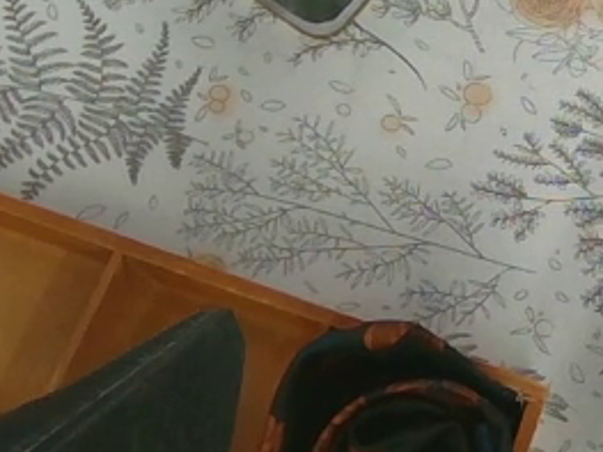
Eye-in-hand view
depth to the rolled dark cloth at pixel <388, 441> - 36.3 cm.
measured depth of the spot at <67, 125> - 47.1 cm.
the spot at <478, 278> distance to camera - 43.0 cm.
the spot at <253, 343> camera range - 42.9 cm.
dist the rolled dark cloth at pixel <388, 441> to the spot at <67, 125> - 21.0 cm.
